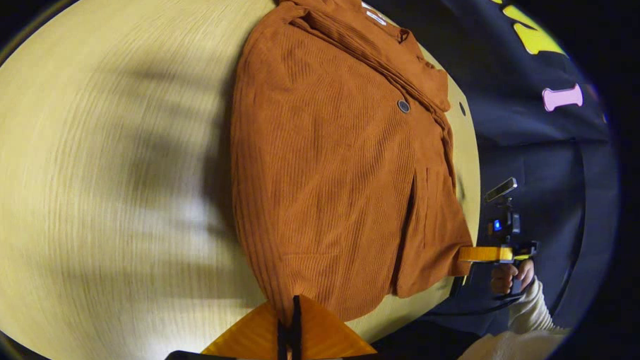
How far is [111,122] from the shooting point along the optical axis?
0.331 feet

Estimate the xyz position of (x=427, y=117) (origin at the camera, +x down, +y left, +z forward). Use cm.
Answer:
(-13.3, -19.7, 36.7)

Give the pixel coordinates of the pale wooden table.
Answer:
[88,182]

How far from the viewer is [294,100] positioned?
200 millimetres

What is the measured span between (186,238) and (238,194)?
5.4 cm

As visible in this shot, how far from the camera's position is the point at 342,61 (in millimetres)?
247

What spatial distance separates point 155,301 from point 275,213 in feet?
0.406

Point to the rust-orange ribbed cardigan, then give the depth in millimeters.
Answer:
(328,160), 211 millimeters

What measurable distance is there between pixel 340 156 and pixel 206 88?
14.2 centimetres

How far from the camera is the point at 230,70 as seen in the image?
6.42 inches

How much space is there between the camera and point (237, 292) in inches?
5.80

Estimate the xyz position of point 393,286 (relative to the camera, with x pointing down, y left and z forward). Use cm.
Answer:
(16.5, -10.9, 27.4)

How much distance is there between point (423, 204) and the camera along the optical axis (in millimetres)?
321

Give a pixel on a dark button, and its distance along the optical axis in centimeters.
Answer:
[403,105], 30.3 centimeters

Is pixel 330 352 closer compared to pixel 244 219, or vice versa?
pixel 330 352

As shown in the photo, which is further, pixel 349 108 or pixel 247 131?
pixel 349 108

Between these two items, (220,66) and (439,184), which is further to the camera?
(439,184)

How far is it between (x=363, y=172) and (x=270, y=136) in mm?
109

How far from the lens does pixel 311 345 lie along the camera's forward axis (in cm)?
7.2

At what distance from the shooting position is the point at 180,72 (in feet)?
0.445
